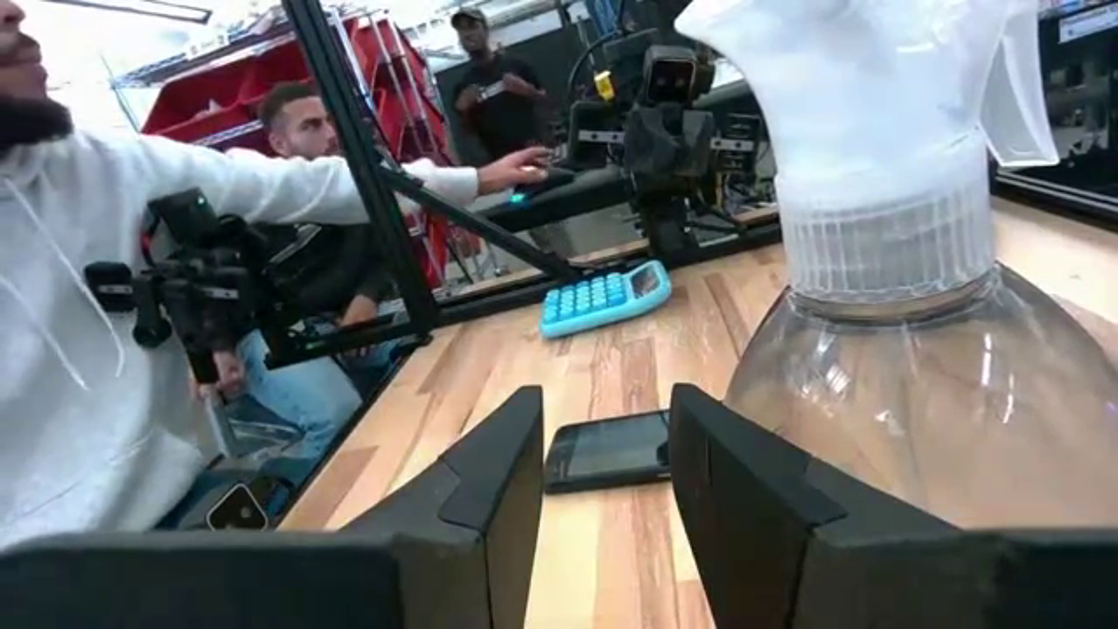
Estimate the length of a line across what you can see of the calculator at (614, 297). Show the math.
True size ≈ 14.5 cm
Endpoints: (543, 318), (670, 281)
Size in the image = sqrt((670 - 543)^2 + (318 - 281)^2) = 132 px
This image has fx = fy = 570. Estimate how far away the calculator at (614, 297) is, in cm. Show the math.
Depth = focal length * true size / size in the image = 570 * 14.5 / 132 = 62.6 cm
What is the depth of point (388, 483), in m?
0.454
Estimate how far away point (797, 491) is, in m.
0.065
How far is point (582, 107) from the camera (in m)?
0.543
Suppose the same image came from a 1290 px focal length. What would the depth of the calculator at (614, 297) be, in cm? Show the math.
Depth = focal length * true size / size in the image = 1290 * 14.5 / 132 = 141.7 cm
